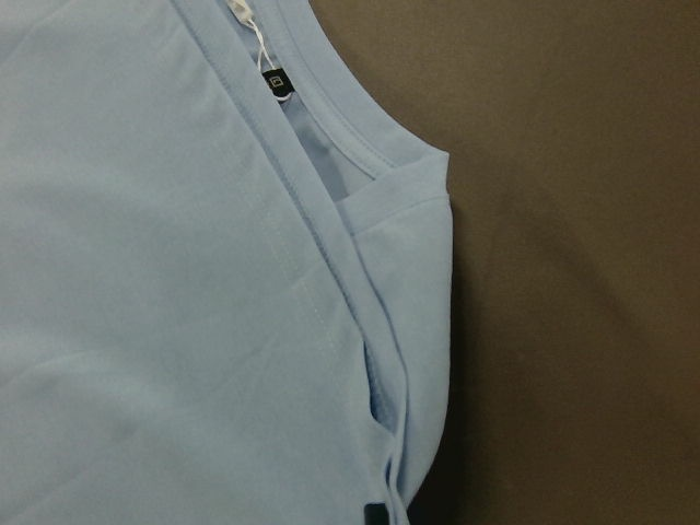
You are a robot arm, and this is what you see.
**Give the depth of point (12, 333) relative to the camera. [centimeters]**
25.7 centimeters

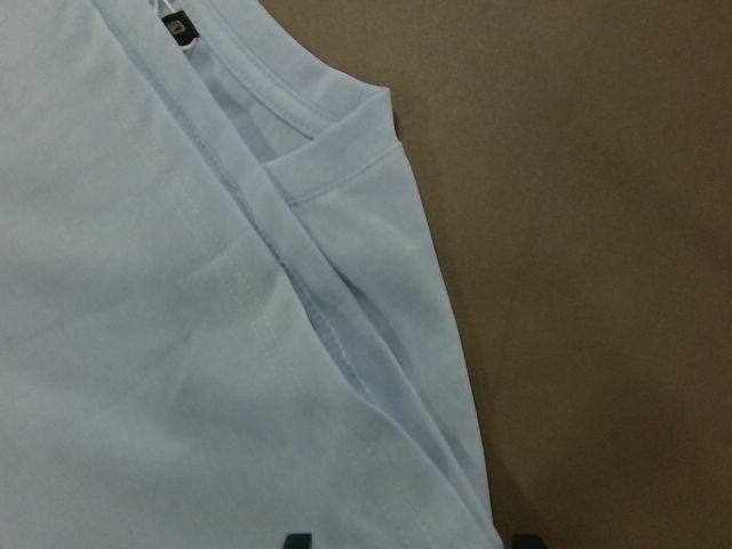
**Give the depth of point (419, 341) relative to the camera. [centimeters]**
16.5 centimeters

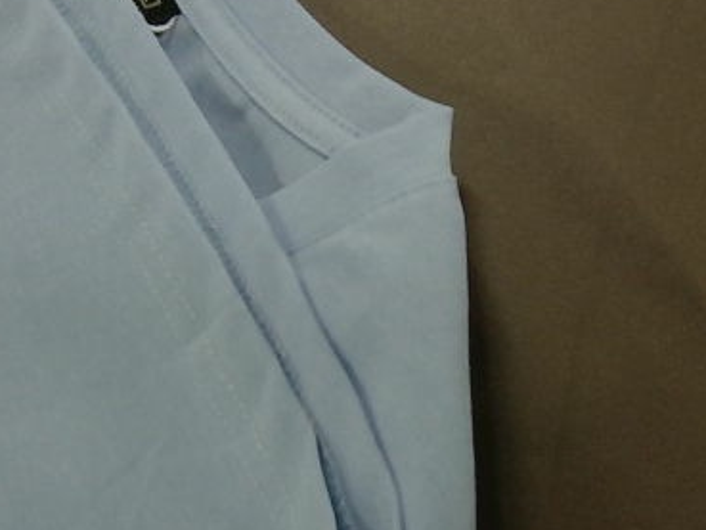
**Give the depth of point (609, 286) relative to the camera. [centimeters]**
20.2 centimeters

